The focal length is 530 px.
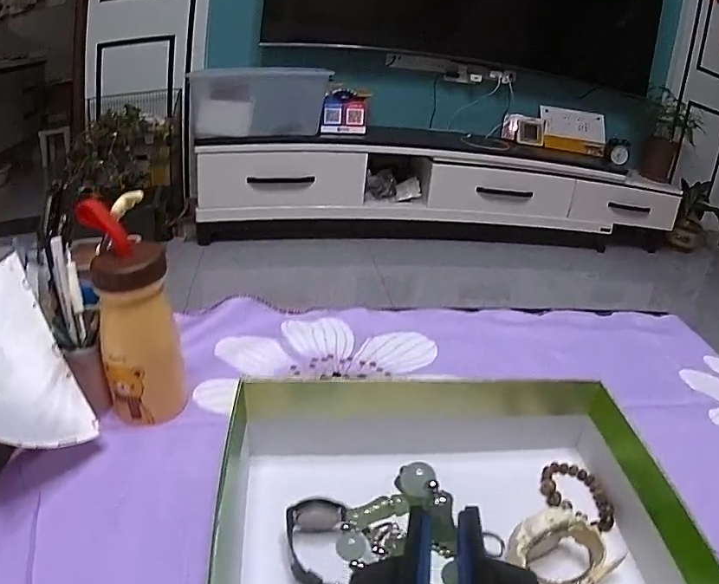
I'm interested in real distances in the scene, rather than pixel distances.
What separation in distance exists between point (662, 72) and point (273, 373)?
8.077ft

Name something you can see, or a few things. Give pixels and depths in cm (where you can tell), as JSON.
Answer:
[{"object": "TV stand", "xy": [432, 184], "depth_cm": 193.3}, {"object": "yellow bottle", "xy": [142, 348], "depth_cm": 39.3}, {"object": "gold watch", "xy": [558, 541], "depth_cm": 30.8}, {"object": "brown bead bracelet", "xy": [566, 487]}, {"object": "green box", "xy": [476, 400], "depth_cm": 37.8}, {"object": "black watch", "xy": [308, 521], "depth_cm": 31.8}]

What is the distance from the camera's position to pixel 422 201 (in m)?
1.97

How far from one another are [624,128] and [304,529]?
245.0cm

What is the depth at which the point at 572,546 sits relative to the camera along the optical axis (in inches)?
12.45

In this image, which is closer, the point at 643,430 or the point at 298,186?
the point at 643,430

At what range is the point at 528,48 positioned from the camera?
6.476ft

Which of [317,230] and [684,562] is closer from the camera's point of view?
[684,562]

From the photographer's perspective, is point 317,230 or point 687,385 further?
point 317,230

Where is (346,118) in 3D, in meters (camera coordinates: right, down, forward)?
(-0.060, -0.637, 1.884)

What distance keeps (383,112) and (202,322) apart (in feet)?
5.74

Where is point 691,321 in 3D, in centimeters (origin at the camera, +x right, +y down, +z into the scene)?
(119.6, 6.7, 166.6)

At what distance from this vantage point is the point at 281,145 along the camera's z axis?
69.92 inches

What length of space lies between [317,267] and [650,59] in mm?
1766

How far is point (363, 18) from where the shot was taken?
1.86 metres

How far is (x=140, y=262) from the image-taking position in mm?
378

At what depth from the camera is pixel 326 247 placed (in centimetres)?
194.6

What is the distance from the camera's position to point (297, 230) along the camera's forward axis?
1971mm
